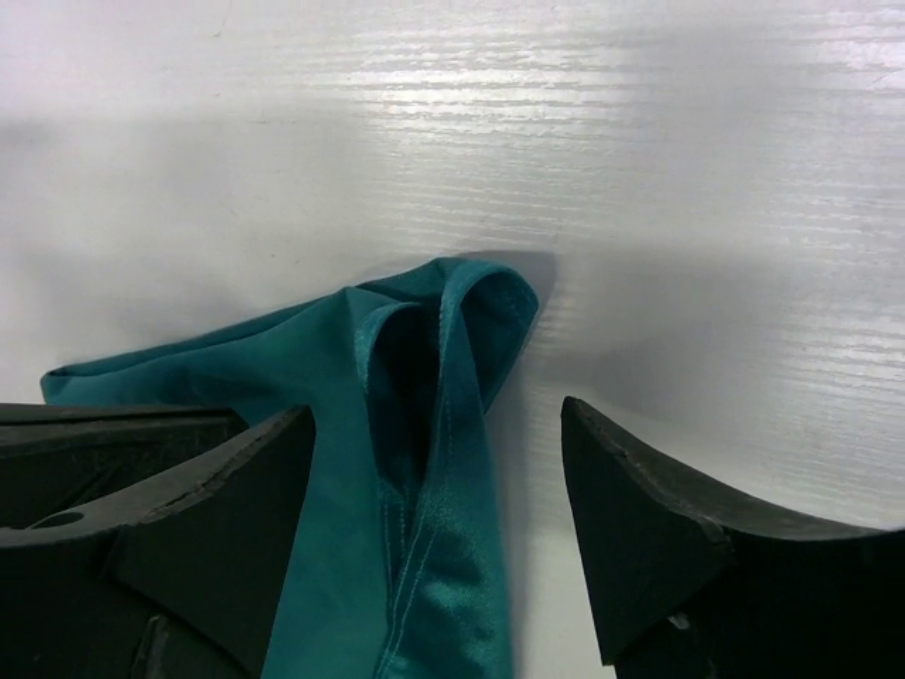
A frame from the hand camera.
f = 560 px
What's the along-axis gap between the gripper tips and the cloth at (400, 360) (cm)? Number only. 2.5
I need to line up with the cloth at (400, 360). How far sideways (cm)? 1.1 left
